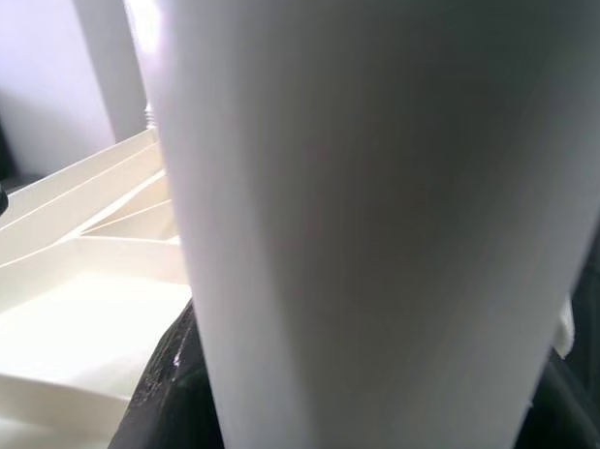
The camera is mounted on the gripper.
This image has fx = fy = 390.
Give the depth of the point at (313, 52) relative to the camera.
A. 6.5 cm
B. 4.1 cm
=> B. 4.1 cm
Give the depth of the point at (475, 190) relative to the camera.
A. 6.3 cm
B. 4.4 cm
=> B. 4.4 cm
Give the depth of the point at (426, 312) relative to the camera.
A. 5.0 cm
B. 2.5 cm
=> A. 5.0 cm
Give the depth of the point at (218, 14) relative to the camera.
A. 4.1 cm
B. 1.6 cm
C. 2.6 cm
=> A. 4.1 cm
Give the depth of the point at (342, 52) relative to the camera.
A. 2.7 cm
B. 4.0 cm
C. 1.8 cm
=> B. 4.0 cm
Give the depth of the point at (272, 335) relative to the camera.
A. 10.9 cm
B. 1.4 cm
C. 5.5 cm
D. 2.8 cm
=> C. 5.5 cm
